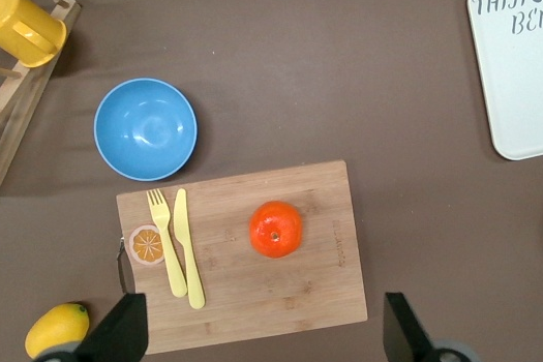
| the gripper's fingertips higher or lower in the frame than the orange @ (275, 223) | Lower. |
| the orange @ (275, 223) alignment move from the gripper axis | Left: 1 cm / down: 6 cm. |
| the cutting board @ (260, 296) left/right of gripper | Left. |
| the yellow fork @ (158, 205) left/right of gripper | Left. |
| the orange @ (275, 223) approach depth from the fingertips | 35 cm. |
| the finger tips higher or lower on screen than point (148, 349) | Higher. |
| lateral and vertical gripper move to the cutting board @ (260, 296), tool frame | Left: 4 cm / down: 18 cm. |
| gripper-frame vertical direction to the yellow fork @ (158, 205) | Down. |
